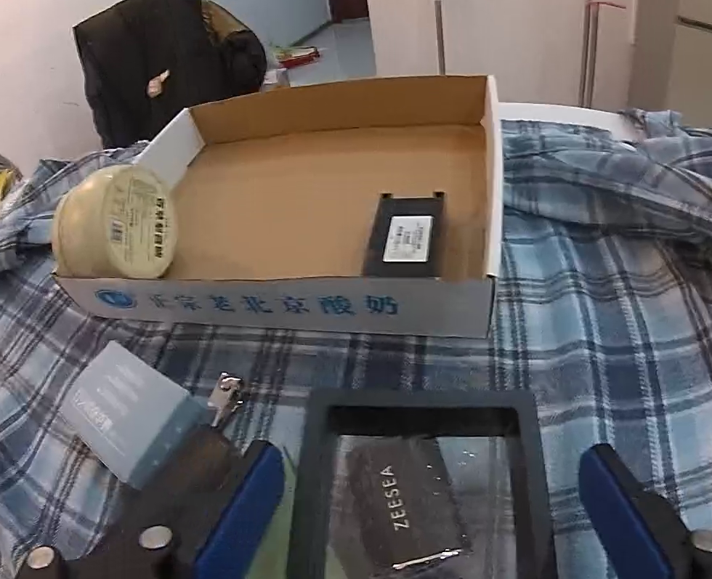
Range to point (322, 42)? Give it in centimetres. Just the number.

336

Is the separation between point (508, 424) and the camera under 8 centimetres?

no

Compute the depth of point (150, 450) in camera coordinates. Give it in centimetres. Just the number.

16

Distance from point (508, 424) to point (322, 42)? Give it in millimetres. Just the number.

3891

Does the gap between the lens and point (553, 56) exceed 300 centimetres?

no

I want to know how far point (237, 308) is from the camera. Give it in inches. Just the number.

8

